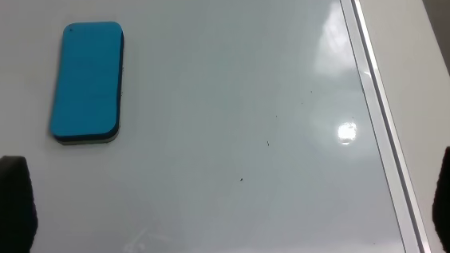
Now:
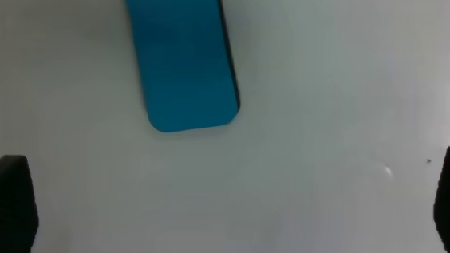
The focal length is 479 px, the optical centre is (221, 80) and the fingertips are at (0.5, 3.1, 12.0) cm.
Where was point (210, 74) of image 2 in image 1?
[103, 104]
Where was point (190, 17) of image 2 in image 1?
[99, 72]
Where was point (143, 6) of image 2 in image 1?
[70, 63]
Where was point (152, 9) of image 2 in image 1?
[76, 65]
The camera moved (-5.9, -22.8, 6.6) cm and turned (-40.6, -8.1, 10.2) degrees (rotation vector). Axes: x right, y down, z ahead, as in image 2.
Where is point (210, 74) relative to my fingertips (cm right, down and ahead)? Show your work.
Match in image 1: (103, 104)
Lens distortion: small
Without the rotation = (103, 104) rotated by (40.6, 8.1, -10.2) degrees = (128, -262)
Shift in y = -262 − 74 = -336 px
Pixels from centre = -262 − 80 = -342 px
Depth = (focal length × move down − pixels from centre × move ahead) / shift = (479 × (-22.8) − (-342) × 6.6) / (-336) = (-10921.2 − (-2257.2)) / (-336) = -8664 / (-336) = 25.8 cm
Right of the camera = (x − centre x) × depth / focal length = (210 − 221) × 25.8 / 479 = -0.6 cm
Down from the camera = (y − centre y) × depth / focal length = (74 − 80) × 25.8 / 479 = -0.3 cm
From the fingertips = (right, down, depth) − fingertips = (-0.6, -0.3, 25.8) − (0.5, 3.1, 12.0) = (-1.1, -3.4, 13.8) cm
Between the fingers? no
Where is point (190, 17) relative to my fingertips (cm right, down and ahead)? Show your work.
Match in image 1: (99, 72)
Lens distortion: small
Without the rotation = (99, 72) rotated by (40.6, 8.1, -10.2) degrees = (110, -309)
Shift in y = -309 − 17 = -326 px
Pixels from centre = -309 − 80 = -389 px
Depth = (focal length × move down − pixels from centre × move ahead) / shift = (479 × (-22.8) − (-389) × 6.6) / (-326) = (-10921.2 − (-2567.4)) / (-326) = -8353.8 / (-326) = 25.6 cm
Right of the camera = (x − centre x) × depth / focal length = (190 − 221) × 25.6 / 479 = -1.7 cm
Down from the camera = (y − centre y) × depth / focal length = (17 − 80) × 25.6 / 479 = -3.4 cm
From the fingertips = (right, down, depth) − fingertips = (-1.7, -3.4, 25.6) − (0.5, 3.1, 12.0) = (-2.2, -6.5, 13.6) cm
Between the fingers? no
